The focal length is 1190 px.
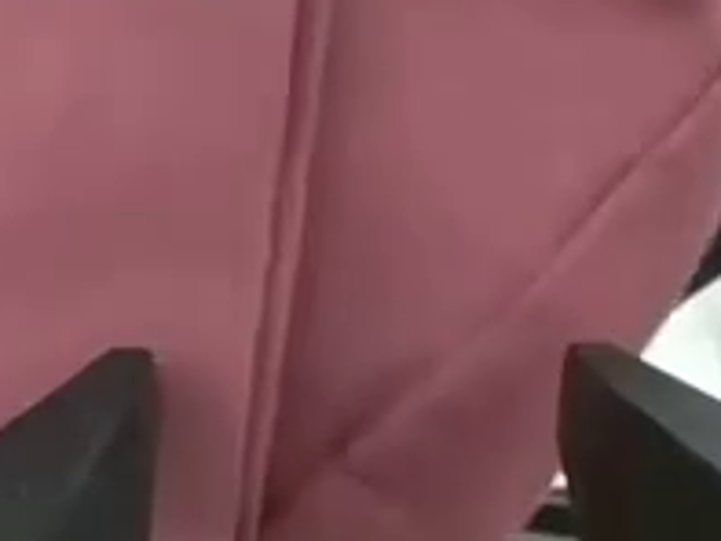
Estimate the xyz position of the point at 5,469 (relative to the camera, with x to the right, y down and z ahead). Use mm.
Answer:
(-24, 13, 78)

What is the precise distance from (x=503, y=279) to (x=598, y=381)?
23mm

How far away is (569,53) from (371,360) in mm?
36

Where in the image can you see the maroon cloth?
(49, 60)

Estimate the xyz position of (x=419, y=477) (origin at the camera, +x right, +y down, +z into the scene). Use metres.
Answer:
(0.006, 0.021, 0.125)

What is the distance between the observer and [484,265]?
4.75 inches

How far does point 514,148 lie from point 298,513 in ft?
0.142

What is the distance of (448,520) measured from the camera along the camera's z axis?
0.127 m

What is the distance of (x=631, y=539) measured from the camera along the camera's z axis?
0.309 feet

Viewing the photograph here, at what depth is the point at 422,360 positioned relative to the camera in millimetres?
122

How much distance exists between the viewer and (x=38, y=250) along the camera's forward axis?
4.50 inches

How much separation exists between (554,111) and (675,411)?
1.51 inches

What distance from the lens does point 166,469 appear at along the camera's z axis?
11.7 cm

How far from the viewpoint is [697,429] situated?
0.089m

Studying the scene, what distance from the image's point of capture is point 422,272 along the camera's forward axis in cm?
12.1
